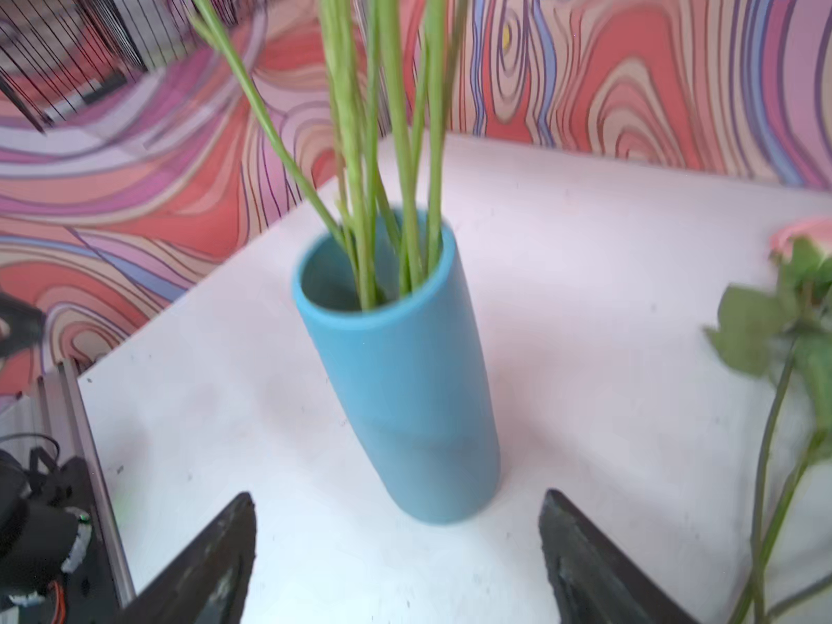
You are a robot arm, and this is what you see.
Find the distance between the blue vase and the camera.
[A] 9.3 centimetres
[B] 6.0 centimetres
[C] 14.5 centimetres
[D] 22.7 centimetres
C
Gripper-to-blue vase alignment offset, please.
0.2 centimetres to the right; 0.5 centimetres up
